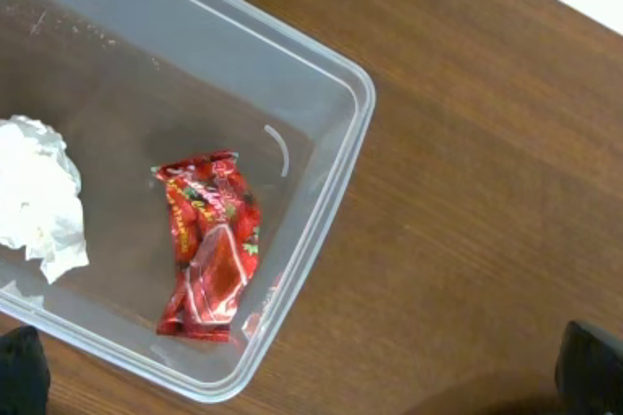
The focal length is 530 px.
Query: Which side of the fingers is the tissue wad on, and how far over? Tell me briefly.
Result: About 16.7 cm to the left, I think.
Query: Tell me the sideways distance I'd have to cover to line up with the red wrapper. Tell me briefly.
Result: It's 5.7 cm to the left.
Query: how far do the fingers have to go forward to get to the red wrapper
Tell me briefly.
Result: The red wrapper is 20.7 cm ahead.
